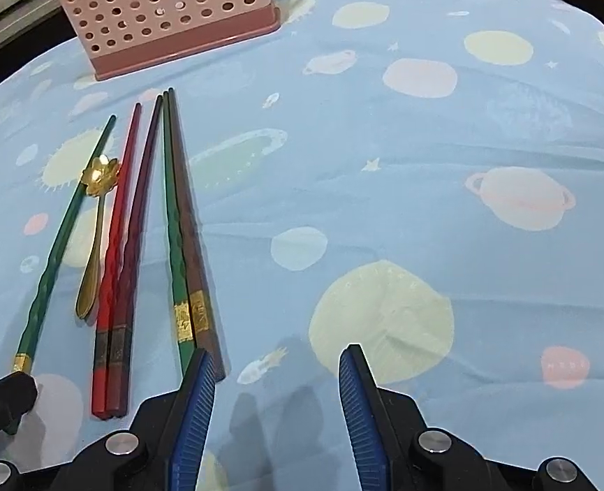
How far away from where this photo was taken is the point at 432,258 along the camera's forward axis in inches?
6.66

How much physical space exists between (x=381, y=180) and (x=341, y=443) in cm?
12.1

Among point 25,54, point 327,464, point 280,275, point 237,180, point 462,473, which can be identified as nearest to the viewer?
point 462,473

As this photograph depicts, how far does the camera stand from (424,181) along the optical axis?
0.642 feet

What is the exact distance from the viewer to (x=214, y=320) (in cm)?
17.0

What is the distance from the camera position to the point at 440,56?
10.39 inches

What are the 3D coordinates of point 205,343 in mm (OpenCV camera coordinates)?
(-36, 37, 158)

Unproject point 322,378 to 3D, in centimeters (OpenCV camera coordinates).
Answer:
(0.8, 4.6, 14.7)

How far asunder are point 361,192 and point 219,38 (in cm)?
23.3

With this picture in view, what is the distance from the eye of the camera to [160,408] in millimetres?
88

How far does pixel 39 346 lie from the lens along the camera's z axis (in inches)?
7.07

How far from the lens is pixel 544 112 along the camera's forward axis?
21.4 centimetres

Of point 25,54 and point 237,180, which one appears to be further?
point 25,54

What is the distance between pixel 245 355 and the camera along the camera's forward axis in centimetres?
15.8

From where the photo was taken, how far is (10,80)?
465 mm

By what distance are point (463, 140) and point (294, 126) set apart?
94 mm

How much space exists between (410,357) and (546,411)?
0.173 feet

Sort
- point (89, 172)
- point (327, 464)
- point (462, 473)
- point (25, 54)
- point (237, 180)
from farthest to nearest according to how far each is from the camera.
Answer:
point (25, 54), point (89, 172), point (237, 180), point (327, 464), point (462, 473)

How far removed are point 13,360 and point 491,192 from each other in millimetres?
245

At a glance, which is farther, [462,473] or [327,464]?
[327,464]

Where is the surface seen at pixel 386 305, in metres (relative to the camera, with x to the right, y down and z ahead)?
(0.032, 0.022, 0.160)

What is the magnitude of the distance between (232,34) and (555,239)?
0.30 metres

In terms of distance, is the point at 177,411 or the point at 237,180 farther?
the point at 237,180
